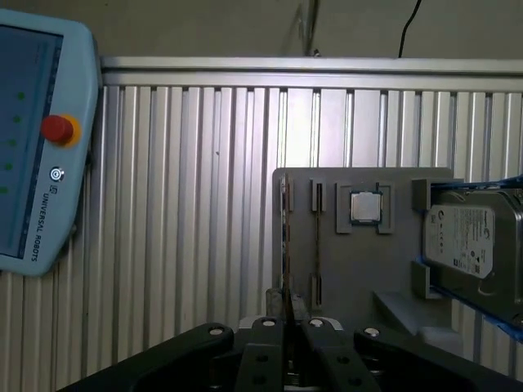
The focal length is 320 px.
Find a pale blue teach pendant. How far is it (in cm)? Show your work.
Position in the image: (33, 140)
Edge pixels: (51, 17), (51, 266)
Apparent span = 266 - 17 = 249 px
Physical span ≈ 28.2 cm
Distance = focal length × physical span / apparent span = 320 × 28.2 / 249 = 36.2 cm
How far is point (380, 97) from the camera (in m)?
0.376
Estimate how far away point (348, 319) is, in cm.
37.3
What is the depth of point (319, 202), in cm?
35.7
